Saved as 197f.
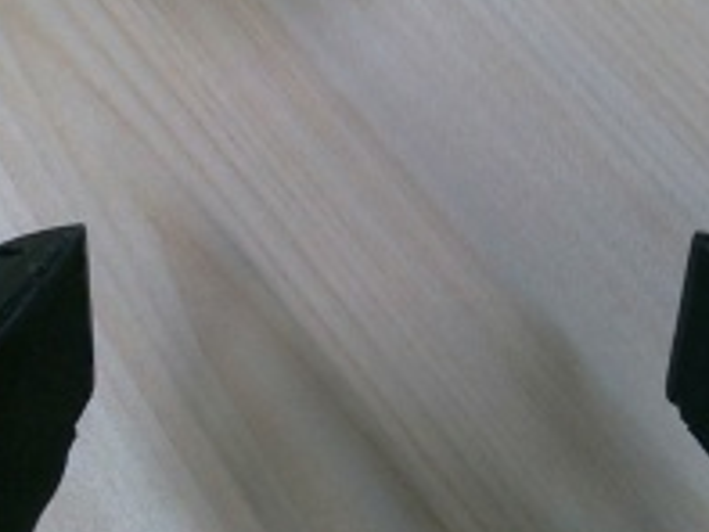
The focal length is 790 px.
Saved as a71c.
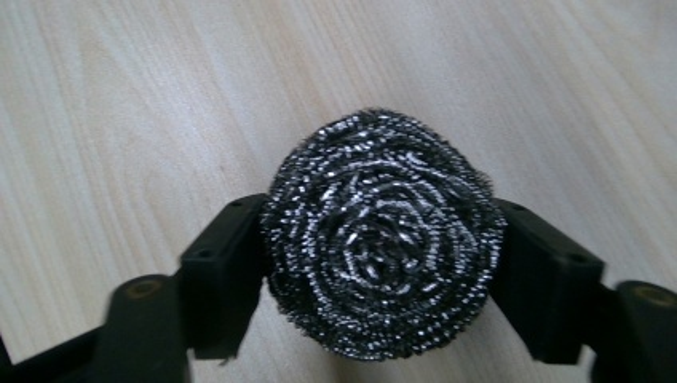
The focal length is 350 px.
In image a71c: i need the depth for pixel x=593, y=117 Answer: 110 mm.
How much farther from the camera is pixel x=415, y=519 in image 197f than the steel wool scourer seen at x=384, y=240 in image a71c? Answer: 63 mm.
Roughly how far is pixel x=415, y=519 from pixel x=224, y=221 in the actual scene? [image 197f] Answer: 57 mm.
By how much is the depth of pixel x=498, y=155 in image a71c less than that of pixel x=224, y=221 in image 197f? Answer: 22 mm.
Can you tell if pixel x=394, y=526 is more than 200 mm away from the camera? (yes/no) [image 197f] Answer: No.
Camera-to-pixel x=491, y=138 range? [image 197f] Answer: 135 mm.
